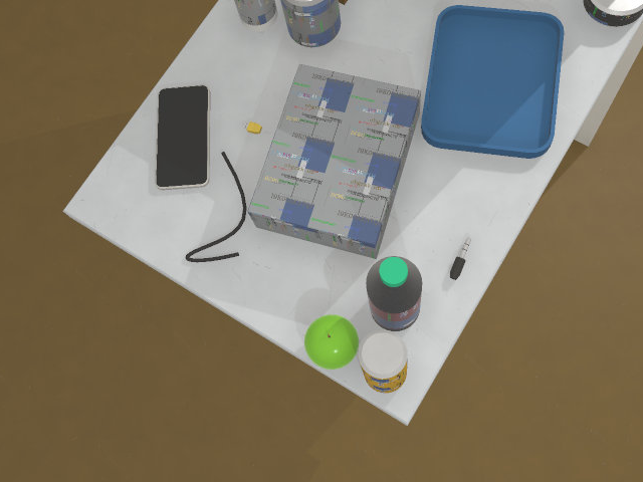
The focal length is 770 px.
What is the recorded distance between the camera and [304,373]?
1820 mm

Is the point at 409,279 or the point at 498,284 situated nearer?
the point at 409,279

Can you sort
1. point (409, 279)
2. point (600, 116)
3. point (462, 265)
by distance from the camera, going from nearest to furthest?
point (409, 279), point (462, 265), point (600, 116)

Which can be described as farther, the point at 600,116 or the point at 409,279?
the point at 600,116

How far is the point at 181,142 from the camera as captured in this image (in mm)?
1074

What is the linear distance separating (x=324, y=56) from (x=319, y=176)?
0.22m

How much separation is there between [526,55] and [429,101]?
0.15 m

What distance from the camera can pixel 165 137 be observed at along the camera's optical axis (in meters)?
1.08

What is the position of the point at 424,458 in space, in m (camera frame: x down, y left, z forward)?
(0.487, -0.231, 1.734)

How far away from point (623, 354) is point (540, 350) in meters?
0.18

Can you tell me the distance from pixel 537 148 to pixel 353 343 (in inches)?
14.31

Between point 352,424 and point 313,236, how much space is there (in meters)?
0.90

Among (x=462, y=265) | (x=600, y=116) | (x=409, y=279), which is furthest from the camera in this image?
(x=600, y=116)

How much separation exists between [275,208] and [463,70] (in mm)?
335

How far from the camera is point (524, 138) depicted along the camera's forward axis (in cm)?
103.1

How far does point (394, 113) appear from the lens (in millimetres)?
994

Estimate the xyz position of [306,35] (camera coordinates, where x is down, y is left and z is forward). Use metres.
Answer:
(-0.285, 0.020, 1.075)

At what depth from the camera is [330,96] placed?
101.1 centimetres

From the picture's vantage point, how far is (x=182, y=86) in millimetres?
1102

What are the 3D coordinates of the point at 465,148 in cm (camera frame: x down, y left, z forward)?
(-12.3, -19.1, 102.7)

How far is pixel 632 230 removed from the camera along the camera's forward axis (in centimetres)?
184.8

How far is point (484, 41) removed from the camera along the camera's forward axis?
3.548 feet
